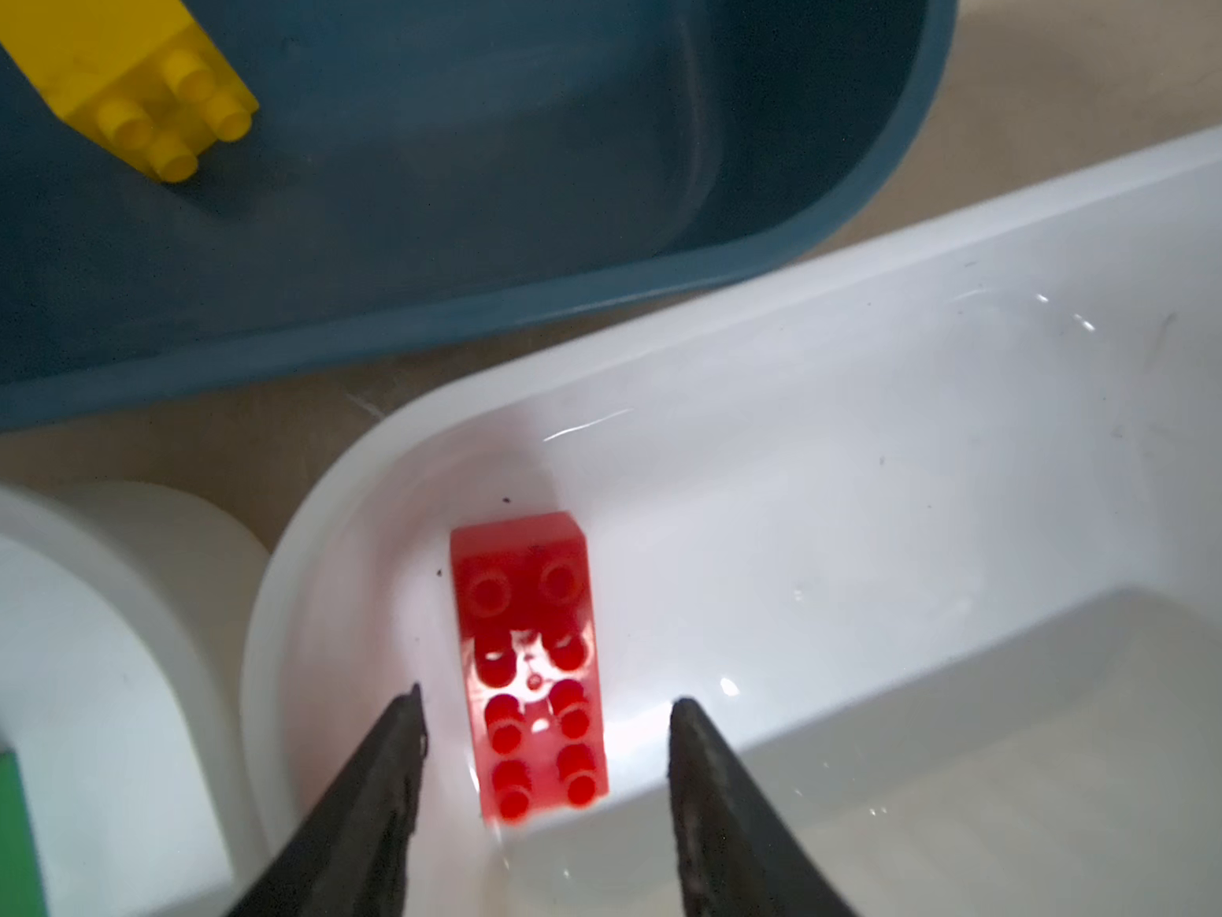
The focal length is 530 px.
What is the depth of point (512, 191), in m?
0.14
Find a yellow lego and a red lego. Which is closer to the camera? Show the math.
Yellow lego: at (101, 38), depth: about 10.2 cm
Red lego: at (516, 560), depth: about 12.4 cm
Depths: 10.2 < 12.4
Closer: yellow lego
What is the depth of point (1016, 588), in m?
0.17
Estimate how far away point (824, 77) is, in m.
0.10
